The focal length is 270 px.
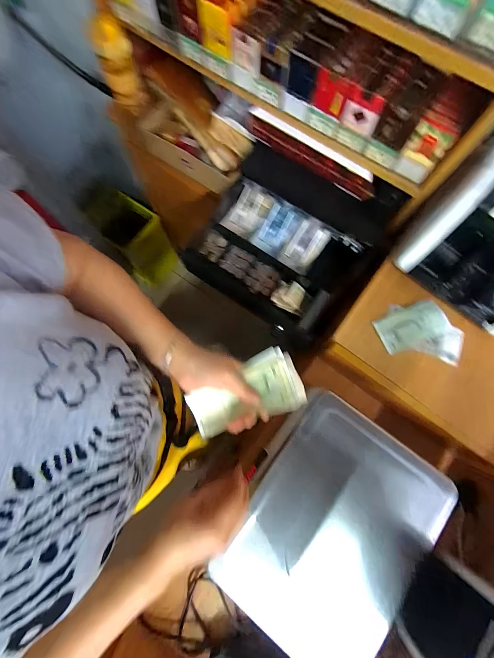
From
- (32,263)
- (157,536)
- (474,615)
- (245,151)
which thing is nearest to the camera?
(32,263)

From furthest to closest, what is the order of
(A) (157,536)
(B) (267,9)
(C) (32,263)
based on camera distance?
(B) (267,9) → (A) (157,536) → (C) (32,263)

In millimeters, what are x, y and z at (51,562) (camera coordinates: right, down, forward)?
(-147, 176, 206)

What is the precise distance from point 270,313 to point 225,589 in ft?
1.468

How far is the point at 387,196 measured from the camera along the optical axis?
538 mm

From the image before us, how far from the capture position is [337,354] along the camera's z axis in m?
0.502

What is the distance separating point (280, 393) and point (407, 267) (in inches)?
13.46

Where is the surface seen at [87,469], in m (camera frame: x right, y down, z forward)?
(-0.136, 0.120, 0.233)

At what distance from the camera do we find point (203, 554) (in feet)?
1.031

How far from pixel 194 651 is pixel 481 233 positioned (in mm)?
859

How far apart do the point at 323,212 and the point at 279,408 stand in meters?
0.486

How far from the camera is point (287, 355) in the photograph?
1.238ft

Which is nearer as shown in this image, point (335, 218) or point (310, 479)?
point (310, 479)

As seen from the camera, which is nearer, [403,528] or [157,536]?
[157,536]

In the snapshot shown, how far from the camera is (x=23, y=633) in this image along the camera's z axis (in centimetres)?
19.8

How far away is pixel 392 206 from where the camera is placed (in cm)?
54.8

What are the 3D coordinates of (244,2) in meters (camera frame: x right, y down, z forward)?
(-0.005, -0.570, 0.475)

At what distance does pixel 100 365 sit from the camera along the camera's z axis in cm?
25.1

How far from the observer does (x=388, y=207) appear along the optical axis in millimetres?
552

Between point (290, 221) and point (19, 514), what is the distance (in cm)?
60.9

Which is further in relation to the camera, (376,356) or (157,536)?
(376,356)

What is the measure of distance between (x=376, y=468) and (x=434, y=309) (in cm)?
30.6

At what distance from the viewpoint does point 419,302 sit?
0.522m
